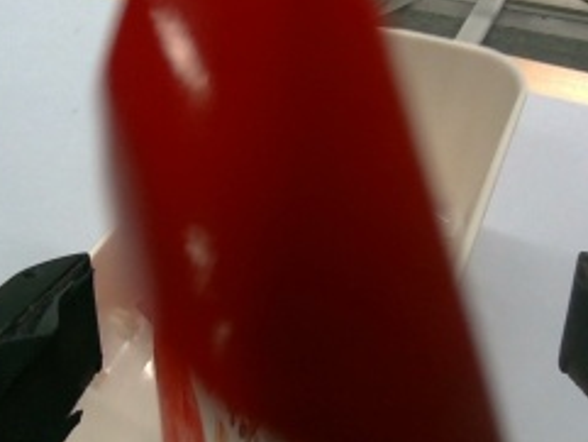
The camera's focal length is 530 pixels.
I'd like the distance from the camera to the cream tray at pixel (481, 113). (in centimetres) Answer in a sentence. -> It's 23.2 cm away.
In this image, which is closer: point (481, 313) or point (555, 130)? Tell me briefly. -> Should be point (481, 313).
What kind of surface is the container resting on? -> It is resting on a plain, pale white or bluish surface.
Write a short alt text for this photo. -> Blurred red object over a cream container
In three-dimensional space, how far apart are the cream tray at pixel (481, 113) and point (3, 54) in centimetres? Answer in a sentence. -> It comes to 36.2 cm.
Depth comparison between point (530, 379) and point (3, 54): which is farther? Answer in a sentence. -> Point (3, 54) is the farther one.
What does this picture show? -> A blurry, shiny red object fills the middle of the view, in front of a cream container on a pale surface, with dark gripper fingers at the left and right edges.
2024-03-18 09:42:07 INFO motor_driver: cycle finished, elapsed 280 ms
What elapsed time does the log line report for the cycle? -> The log line reports an elapsed time of 280 ms.
